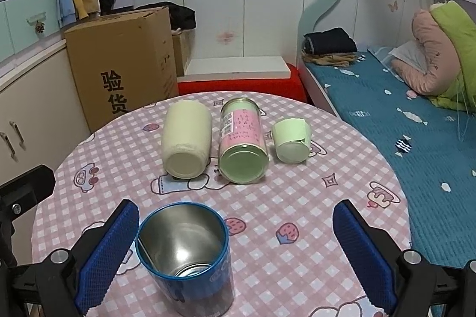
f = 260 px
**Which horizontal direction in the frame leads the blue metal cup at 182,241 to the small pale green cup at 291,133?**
right

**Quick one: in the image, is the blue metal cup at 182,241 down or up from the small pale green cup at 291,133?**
down

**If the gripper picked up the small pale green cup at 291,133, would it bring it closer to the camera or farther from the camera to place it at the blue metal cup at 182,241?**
closer

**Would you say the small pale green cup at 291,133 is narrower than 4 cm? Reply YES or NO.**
NO

